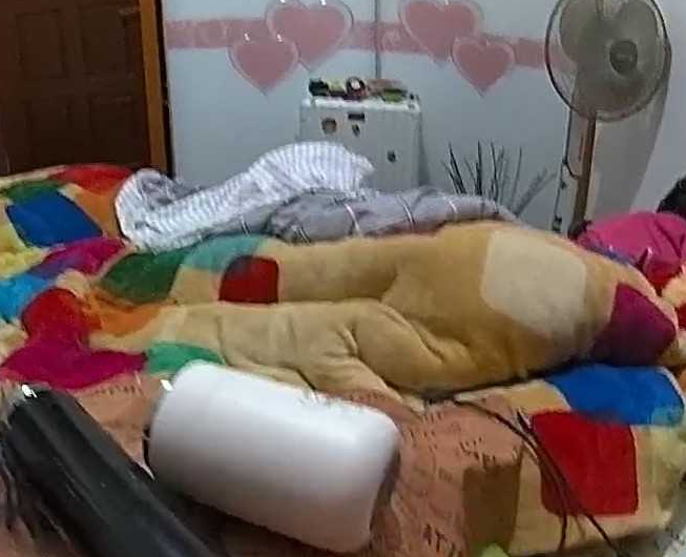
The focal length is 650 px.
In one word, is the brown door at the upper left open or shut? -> Shut
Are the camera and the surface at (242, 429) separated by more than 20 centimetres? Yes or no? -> yes
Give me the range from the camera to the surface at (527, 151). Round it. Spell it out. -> two hundred twenty-four centimetres
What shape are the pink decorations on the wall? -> Heart-shaped
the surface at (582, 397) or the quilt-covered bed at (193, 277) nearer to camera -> the surface at (582, 397)
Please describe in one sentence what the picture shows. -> The picture shows a bedroom with a bed covered in a multicoloured patchwork-patterned blanket, with a white cylindrical object in the foreground and a fan and a small white cabinet-like unit in the background.
